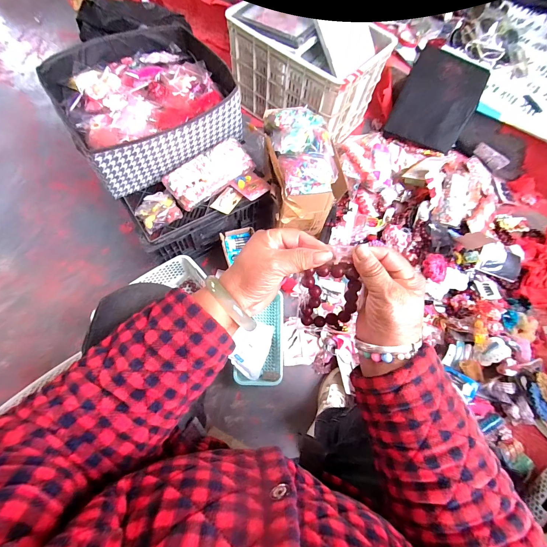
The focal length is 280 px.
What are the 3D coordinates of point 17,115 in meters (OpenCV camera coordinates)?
(-1.022, -0.630, 1.108)

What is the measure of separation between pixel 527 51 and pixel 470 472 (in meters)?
1.782

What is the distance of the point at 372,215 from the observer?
100.6 cm

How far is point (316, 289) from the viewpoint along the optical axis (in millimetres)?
307

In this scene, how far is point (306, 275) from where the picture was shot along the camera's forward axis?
297 millimetres

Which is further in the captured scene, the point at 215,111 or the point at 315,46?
the point at 315,46

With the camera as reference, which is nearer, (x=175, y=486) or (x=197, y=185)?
(x=175, y=486)

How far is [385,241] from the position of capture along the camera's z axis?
0.938 metres

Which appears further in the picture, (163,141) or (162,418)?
(163,141)

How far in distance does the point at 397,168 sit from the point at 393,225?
245 mm

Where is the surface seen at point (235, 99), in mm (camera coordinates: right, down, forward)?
(-95, -438, 699)

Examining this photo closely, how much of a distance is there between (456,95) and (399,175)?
1.232 ft

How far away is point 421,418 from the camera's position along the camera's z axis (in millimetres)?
245

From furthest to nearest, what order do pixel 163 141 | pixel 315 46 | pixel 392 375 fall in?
pixel 315 46 > pixel 163 141 > pixel 392 375

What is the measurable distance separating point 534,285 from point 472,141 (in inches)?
24.47

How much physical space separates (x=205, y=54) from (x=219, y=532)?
94.4 cm

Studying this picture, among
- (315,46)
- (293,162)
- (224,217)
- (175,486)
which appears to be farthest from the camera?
(315,46)

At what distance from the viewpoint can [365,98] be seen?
109.9 cm

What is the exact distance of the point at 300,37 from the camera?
0.862 m

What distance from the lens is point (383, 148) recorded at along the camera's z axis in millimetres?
1018

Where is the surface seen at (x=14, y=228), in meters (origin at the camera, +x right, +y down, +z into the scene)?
(-0.855, -0.150, 0.915)

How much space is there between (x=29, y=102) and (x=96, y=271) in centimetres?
86.0

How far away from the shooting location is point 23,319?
81.0 cm
